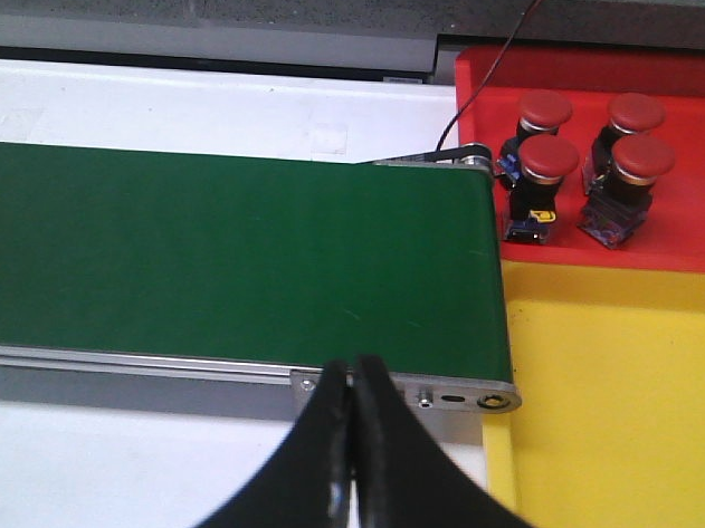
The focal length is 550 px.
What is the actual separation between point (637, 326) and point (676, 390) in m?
0.046

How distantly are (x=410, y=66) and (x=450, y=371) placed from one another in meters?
0.356

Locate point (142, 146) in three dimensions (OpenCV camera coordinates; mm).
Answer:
(-182, -102, 476)

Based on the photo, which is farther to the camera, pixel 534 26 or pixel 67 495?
pixel 534 26

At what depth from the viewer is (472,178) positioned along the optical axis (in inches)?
13.94

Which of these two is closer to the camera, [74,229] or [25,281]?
[25,281]

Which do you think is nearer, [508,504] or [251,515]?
[251,515]

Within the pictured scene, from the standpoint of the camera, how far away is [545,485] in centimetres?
30.6

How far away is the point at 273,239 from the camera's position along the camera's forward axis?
32.4cm

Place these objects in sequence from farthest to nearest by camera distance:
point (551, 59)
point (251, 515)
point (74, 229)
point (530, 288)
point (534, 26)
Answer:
point (551, 59)
point (534, 26)
point (530, 288)
point (74, 229)
point (251, 515)

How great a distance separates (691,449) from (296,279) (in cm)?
24.3

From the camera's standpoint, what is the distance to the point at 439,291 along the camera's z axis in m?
0.302

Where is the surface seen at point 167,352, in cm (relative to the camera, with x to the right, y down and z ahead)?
(-9.3, 4.4, 27.8)

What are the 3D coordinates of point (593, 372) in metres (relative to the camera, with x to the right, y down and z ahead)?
(0.150, 0.067, 0.347)

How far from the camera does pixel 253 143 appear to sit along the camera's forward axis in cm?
48.0

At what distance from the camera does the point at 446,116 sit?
19.83 inches

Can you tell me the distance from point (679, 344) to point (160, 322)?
31.9 cm

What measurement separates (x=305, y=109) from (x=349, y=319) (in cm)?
28.1

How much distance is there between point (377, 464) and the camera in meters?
0.075

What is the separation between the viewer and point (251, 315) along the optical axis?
292mm

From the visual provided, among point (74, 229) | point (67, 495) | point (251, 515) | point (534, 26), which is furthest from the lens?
point (534, 26)

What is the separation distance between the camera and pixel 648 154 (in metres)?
0.356

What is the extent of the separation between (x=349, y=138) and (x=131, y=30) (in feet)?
0.782
